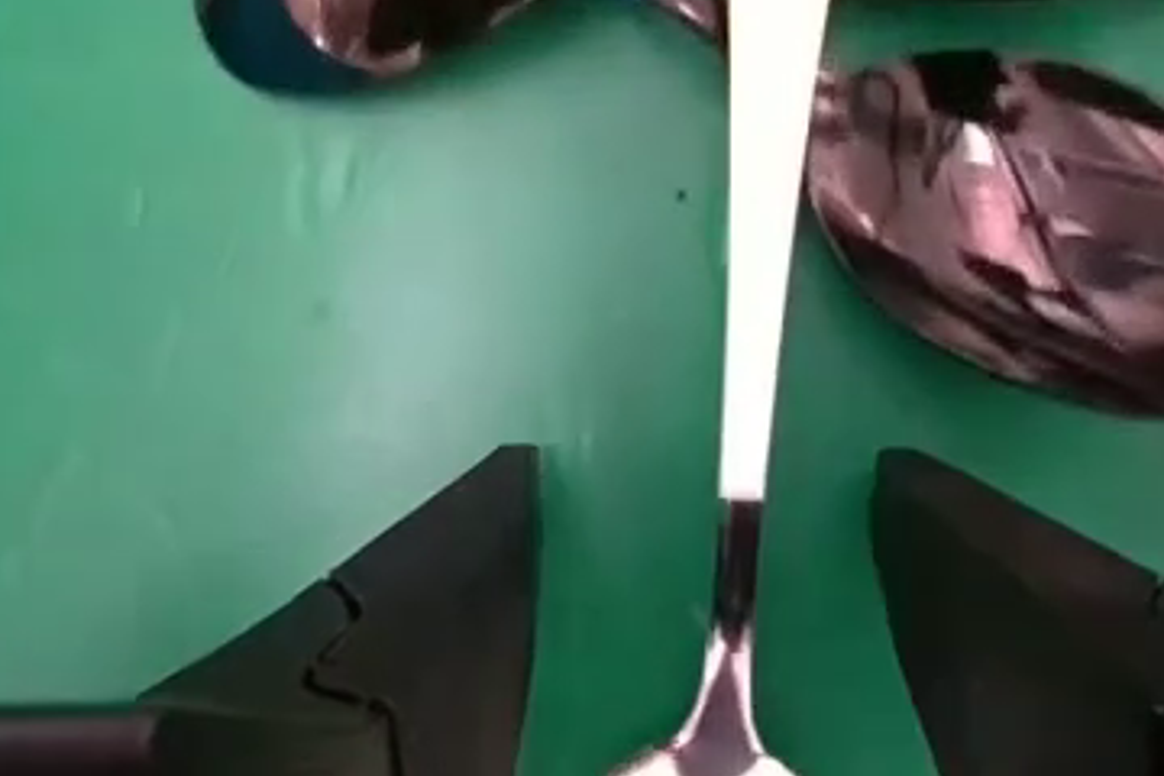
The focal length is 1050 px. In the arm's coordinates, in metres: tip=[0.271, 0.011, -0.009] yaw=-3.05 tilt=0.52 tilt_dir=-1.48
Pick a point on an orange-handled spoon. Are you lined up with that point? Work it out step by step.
Orange-handled spoon: at (761, 208)
Going straight down, the gripper lands at: (709, 496)
Gap right in the picture ≈ 0.006 m
Gap up in the picture ≈ 0.029 m
Picture right, in the arm's axes = (cos(yaw), sin(yaw)) = (cos(-3.05), sin(-3.05)) = (-0.996, -0.091)
Picture up, in the arm's axes = (-sin(yaw), cos(yaw)) = (0.091, -0.996)
Move = gap right × picture right + gap up × picture up = 0.006 × (-0.996, -0.091) + 0.029 × (0.091, -0.996) = (-0.003, -0.029) m
Goal = tip + move = (0.271, 0.011) + (-0.003, -0.029) = (0.268, -0.018) m
Length of the move = √((-0.003)² + (-0.029)²) = 0.029 m
Lined up (within 0.02 m)? 0.029 ≥ 0.02, so no
